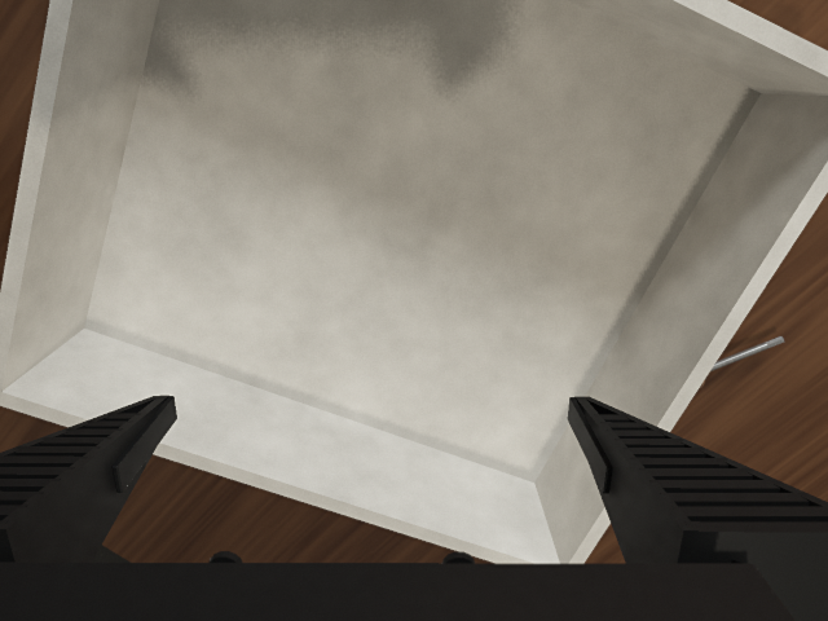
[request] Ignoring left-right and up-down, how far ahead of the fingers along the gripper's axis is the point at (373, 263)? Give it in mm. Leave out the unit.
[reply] 199
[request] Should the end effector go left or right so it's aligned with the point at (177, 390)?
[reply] left
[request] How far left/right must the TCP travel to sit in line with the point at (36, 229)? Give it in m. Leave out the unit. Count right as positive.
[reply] -0.155
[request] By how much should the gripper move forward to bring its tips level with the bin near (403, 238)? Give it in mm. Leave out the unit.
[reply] 198
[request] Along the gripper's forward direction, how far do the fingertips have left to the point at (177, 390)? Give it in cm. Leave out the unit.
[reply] 17.0
